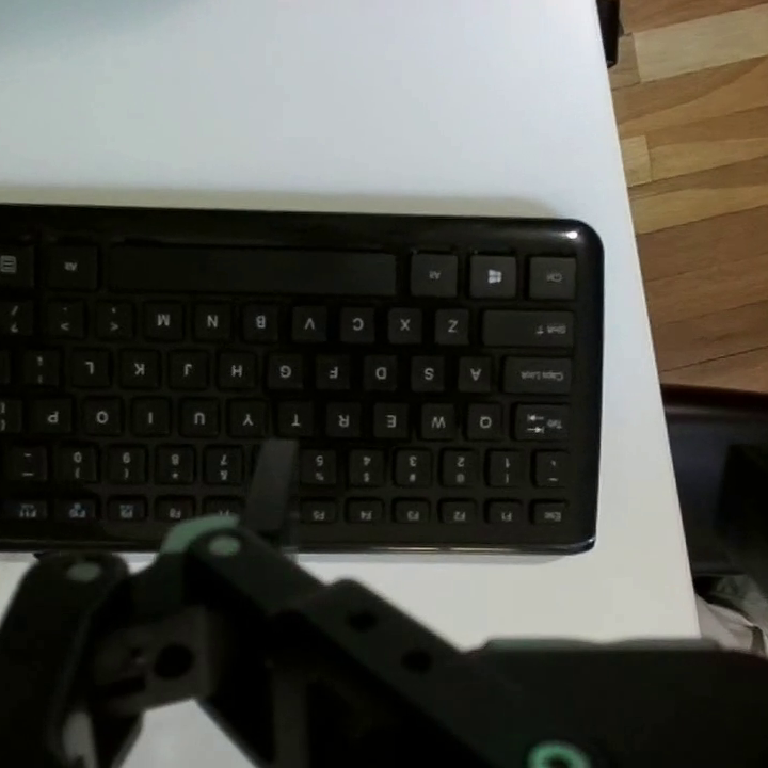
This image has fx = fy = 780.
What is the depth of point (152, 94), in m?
0.312
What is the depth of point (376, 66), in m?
0.315
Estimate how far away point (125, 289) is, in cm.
30.6
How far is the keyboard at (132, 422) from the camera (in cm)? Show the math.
True size ~ 13.6 cm
Edges: (131, 549), (135, 208)
Apparent size = sqrt((135 - 131)**2 + (549 - 208)**2) = 341 px
Depth = focal length * true size / apparent size = 780 * 13.6 / 341 = 31.1 cm
